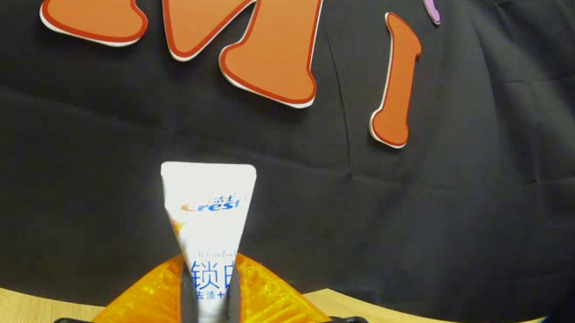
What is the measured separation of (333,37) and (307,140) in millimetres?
204

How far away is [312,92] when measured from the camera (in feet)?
1.37

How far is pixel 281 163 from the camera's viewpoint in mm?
409

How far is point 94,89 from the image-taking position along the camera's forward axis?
23.2cm

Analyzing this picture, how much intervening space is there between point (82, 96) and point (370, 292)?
2.674ft

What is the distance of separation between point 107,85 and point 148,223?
19.3 centimetres

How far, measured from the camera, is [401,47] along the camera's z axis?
1.891 ft

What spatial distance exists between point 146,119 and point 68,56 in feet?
0.40

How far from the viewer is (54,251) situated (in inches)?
9.18

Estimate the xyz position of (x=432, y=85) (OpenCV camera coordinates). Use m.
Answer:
(0.434, -0.223, 0.709)

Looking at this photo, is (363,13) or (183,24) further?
(363,13)

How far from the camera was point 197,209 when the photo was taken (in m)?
0.11

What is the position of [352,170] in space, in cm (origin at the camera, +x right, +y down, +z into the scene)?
(12.4, 2.1, 51.9)

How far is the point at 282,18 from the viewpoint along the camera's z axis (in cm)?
35.8

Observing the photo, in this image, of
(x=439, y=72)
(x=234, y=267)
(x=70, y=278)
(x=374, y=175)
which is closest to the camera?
(x=234, y=267)

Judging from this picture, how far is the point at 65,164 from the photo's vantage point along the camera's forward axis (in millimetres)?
229

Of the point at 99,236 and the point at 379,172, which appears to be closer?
the point at 99,236

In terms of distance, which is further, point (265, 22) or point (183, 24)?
point (265, 22)

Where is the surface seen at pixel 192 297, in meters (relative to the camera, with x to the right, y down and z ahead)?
(-0.030, 0.058, 0.087)

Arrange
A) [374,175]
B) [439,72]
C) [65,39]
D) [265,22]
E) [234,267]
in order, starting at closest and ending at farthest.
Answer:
[234,267], [65,39], [265,22], [374,175], [439,72]

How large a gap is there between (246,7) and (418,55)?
52.3 cm

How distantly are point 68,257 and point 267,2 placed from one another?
1.555ft

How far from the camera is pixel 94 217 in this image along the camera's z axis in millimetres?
260
